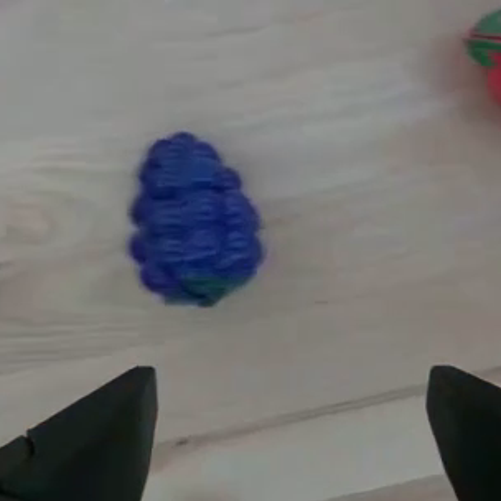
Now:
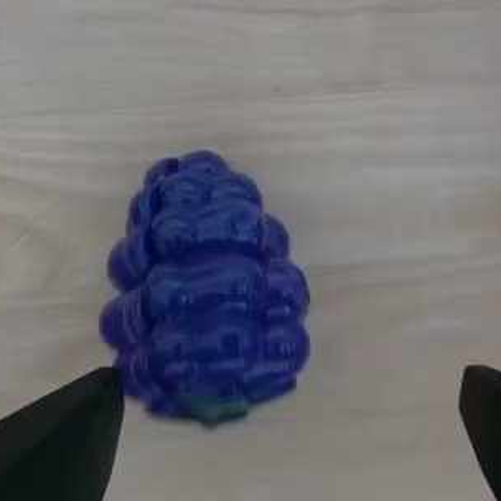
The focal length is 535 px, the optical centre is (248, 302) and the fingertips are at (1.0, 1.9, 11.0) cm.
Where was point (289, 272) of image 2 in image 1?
[238, 198]
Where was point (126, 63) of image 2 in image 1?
[127, 82]
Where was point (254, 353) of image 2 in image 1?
[222, 248]
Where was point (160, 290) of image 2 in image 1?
[161, 217]
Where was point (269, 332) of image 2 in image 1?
[230, 233]
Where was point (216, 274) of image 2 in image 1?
[193, 202]
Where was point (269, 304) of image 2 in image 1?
[228, 216]
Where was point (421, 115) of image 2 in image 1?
[328, 85]
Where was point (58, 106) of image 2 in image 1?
[86, 117]
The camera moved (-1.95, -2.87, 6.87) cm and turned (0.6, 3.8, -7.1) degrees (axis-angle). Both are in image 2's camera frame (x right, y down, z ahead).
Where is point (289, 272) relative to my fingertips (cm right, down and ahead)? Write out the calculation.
In image 1: (238, 198)
Lens distortion: small
With the camera's turn undone = (238, 198) rotated by (-0.6, -3.8, 7.1) degrees = (215, 201)
Parallax in x = 215 - 289 = -74 px
Pixels from centre = 215 - 248 = -33 px
Depth = (focal length * move right - pixels from centre * move ahead) / parallax = (535 * (-1.95) - (-33) * 6.87) / (-74) = (-1043.25 - (-226.71)) / (-74) = -816.54 / (-74) = 11.0 cm
Right of the camera = (x - centre x) * depth / focal length = (289 - 248) * 11.0 / 535 = 0.8 cm
Down from the camera = (y - centre y) * depth / focal length = (272 - 302) * 11.0 / 535 = -0.6 cm
Offset = (right, down, depth) - fingertips = (0.8, -0.6, 11.0) - (1.0, 1.9, 11.0) = (-0.2, -2.5, 0.0) cm
Between the fingers? no
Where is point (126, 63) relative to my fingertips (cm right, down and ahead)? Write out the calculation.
In image 1: (127, 82)
Lens distortion: small
With the camera's turn undone = (127, 82) rotated by (-0.6, -3.8, 7.1) degrees = (118, 70)
Parallax in x = 118 - 126 = -8 px, too small to triangulate
Depth ~ 13.5 cm
Right of the camera = (x - centre x) * depth / focal length = (126 - 248) * 13.5 / 535 = -3.1 cm
Down from the camera = (y - centre y) * depth / focal length = (63 - 302) * 13.5 / 535 = -6.0 cm
Offset = (right, down, depth) - fingertips = (-3.1, -6.0, 13.5) - (1.0, 1.9, 11.0) = (-4.1, -7.9, 2.5) cm
Between the fingers? no
